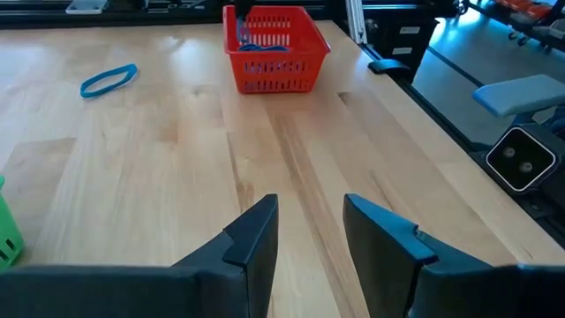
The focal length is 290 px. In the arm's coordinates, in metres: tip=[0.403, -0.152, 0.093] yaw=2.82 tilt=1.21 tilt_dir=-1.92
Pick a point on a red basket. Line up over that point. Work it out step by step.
Red basket: at (269, 71)
Where the gripper would land: (291, 312)
Gap right in the picture ≈ -0.024 m
Gap up in the picture ≈ 0.233 m
Picture right, in the arm's axes = (cos(yaw), sin(yaw)) = (cos(2.82), sin(2.82)) = (-0.949, 0.316)
Picture up, in the arm's axes = (-sin(yaw), cos(yaw)) = (-0.316, -0.949)
Move = gap right · picture right + gap up · picture up = -0.024 · (-0.949, 0.316) + 0.233 · (-0.316, -0.949) = (-0.051, -0.229) m
Target = tip + move = (0.403, -0.152) + (-0.051, -0.229) = (0.352, -0.381) m
Length of the move = √((-0.051)² + (-0.229)²) = 0.235 m
Lined up before the move (within 0.02 m)? 0.235 ≥ 0.02, so no
